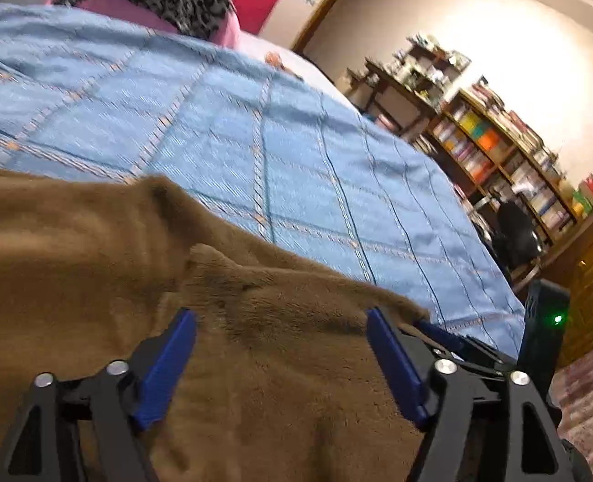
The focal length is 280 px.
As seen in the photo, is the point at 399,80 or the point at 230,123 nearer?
the point at 230,123

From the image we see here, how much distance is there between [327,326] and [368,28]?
4.870 m

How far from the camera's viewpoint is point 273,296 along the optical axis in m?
0.167

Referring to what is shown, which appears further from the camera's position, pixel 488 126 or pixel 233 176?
pixel 488 126

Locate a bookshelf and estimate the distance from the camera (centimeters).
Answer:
(509, 153), 170.7 centimeters

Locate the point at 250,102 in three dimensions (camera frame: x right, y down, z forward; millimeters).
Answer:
(-78, -239, 440)

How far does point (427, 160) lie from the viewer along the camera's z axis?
32.78 inches

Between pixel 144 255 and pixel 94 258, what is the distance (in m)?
0.033

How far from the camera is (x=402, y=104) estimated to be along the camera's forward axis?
2.872 metres

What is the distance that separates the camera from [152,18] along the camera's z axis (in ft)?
1.897

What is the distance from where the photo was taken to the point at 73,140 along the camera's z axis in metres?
0.192

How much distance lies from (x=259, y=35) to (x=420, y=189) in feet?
10.855

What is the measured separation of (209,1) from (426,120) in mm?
2436

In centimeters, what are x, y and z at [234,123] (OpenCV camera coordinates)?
(-9.0, -17.2, 38.1)

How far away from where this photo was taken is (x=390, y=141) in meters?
0.720

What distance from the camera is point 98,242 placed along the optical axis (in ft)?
0.443

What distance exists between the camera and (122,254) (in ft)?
0.466

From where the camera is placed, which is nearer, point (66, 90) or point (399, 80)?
point (66, 90)
